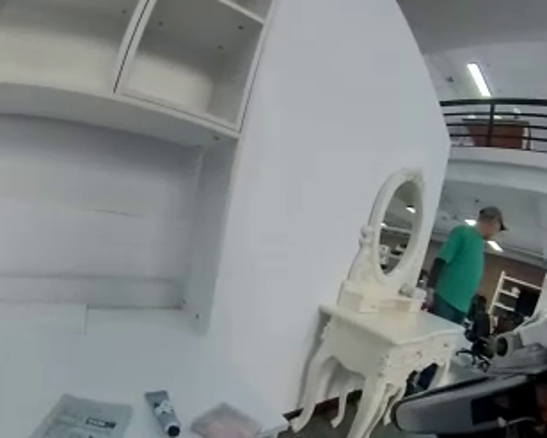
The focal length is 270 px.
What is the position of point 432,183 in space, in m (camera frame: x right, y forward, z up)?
(1.107, 1.797, 0.304)

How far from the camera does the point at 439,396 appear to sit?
0.14m

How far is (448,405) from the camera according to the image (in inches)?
5.31

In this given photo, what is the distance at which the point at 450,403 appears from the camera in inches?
5.32

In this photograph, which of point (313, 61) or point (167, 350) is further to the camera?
point (313, 61)

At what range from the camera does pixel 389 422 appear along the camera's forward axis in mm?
1360

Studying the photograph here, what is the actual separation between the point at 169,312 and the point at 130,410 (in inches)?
18.33

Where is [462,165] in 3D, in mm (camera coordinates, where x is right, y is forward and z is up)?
(2717, 3593, 938)

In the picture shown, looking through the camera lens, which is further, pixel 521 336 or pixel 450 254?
pixel 450 254

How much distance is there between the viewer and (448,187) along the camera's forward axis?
4.08 metres

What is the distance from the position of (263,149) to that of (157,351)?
2.455 ft

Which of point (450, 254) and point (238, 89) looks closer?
point (238, 89)

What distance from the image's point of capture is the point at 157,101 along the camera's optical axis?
0.56 meters

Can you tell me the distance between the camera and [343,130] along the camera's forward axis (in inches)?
48.04

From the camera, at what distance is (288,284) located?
3.689 ft

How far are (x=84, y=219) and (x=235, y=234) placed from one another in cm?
47.9

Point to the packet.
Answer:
[77, 433]

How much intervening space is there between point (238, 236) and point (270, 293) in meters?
0.28
